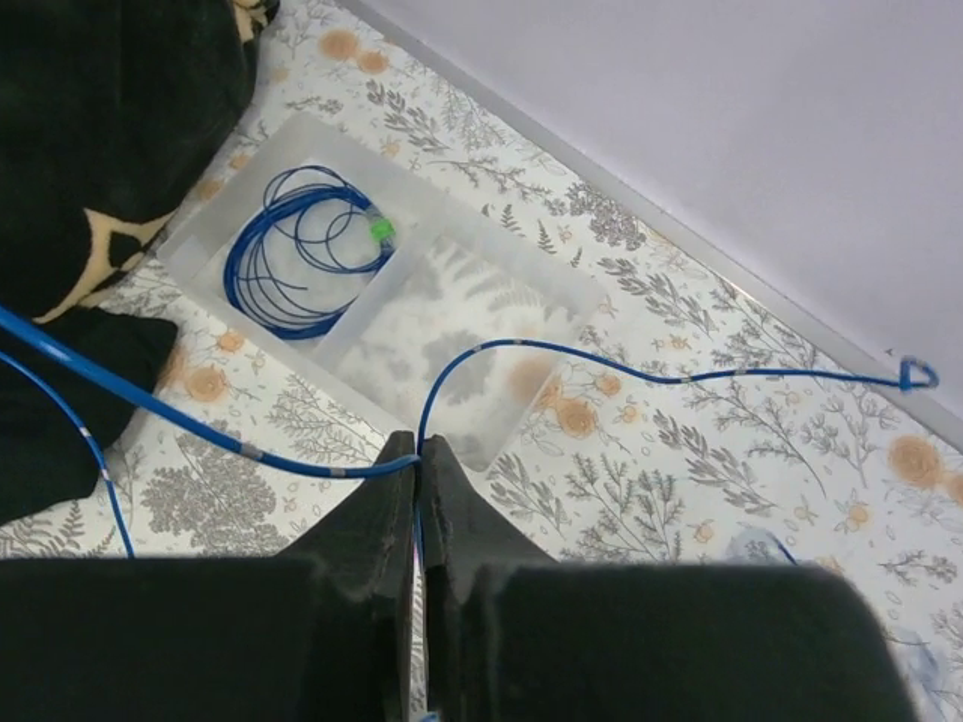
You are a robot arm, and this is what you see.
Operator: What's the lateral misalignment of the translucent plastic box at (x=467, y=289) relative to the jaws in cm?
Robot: Right 3.6 cm.
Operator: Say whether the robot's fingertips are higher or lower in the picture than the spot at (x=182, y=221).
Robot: Lower.
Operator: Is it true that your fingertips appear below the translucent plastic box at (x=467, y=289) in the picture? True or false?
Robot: True.
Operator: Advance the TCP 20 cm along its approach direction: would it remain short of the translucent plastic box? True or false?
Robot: True.
